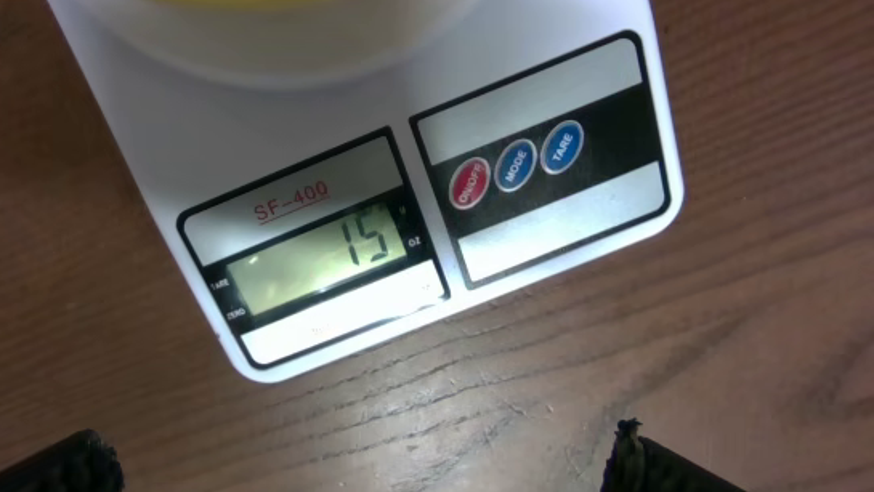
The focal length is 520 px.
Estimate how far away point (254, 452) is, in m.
0.191
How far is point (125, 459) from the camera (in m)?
0.190
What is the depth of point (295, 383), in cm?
18.6
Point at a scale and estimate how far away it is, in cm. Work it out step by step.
Location: (380, 178)
Edges: (140, 189), (682, 189)
Span in the image = 682 - 140 = 542 px
True span ≈ 16.1 cm
Distance from the camera = focal length · true span / span in the image = 520 · 16.1 / 542 = 15.4 cm
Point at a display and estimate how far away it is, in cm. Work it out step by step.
Location: (352, 244)
Edges: (239, 292), (394, 228)
Span in the image = √((394 - 239)² + (292 - 228)²) = 168 px
True span ≈ 5.1 cm
Distance from the camera = focal length · true span / span in the image = 520 · 5.1 / 168 = 15.8 cm
